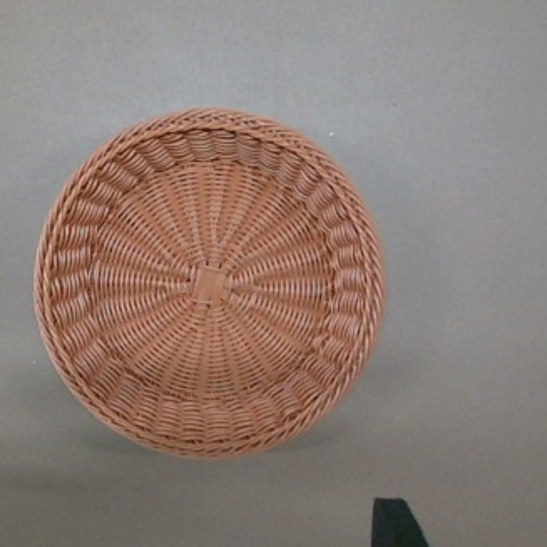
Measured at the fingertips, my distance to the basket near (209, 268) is forty-three centimetres.
